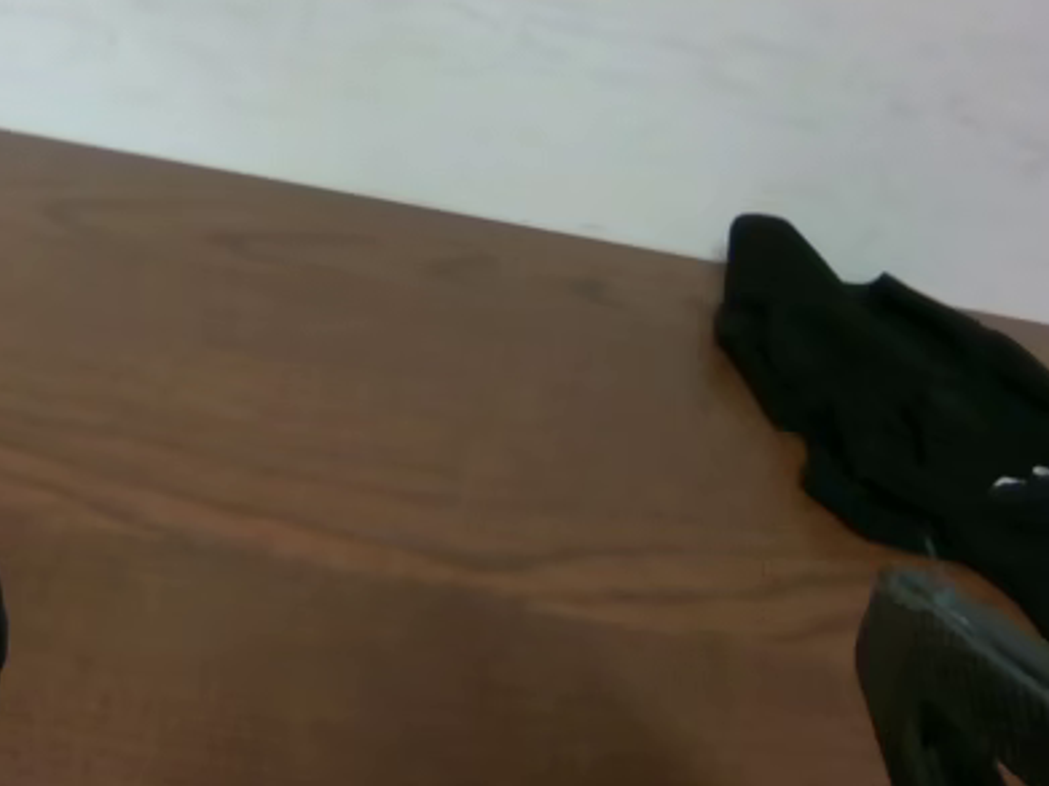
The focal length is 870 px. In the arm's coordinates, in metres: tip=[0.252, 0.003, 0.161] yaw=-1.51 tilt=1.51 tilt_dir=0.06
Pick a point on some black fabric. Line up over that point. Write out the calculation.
Black fabric: at (967, 465)
Spot straight below the gripper: below the image
Offset right in the image: about 0.280 m
Offset up in the image: about 0.275 m
Image right, in the arm's axes = (cos(yaw), sin(yaw)) = (cos(-1.51), sin(-1.51)) = (0.061, -0.998)
Image up, in the arm's axes = (-sin(yaw), cos(yaw)) = (0.998, 0.061)
Move = offset right * image right + offset up * image up = 0.280 * (0.061, -0.998) + 0.275 * (0.998, 0.061) = (0.292, -0.263) m
Goal = tip + move = (0.252, 0.003) + (0.292, -0.263) = (0.544, -0.260) m
Distance to move = sqrt(0.292^2 + (-0.263)^2) = 0.393 m
Lined up to begin with (within 0.02 m)? 0.393 >= 0.02, so no
